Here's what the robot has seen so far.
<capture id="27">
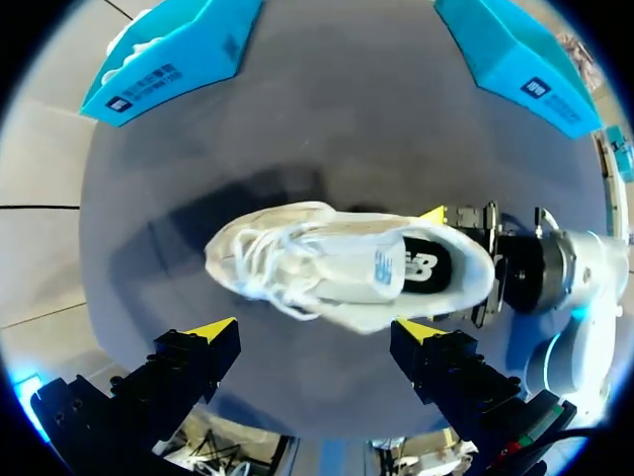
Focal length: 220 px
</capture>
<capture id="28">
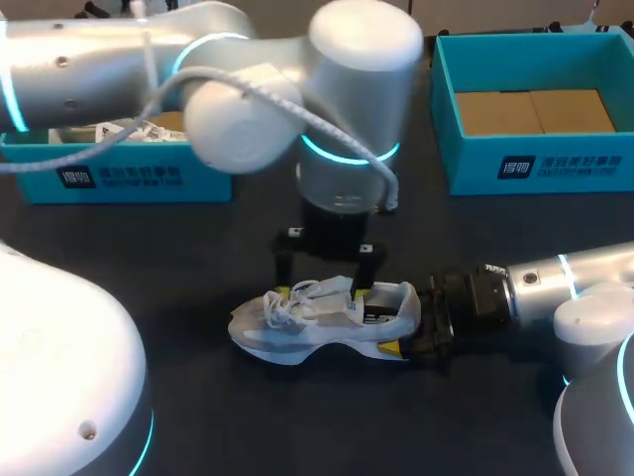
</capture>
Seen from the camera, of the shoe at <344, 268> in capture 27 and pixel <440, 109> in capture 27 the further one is pixel <440, 109> in capture 27.
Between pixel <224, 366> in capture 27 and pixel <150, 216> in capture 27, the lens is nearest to pixel <224, 366> in capture 27.
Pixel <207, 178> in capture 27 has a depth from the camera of 26.9 centimetres.
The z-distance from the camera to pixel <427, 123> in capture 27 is 23.2 centimetres.
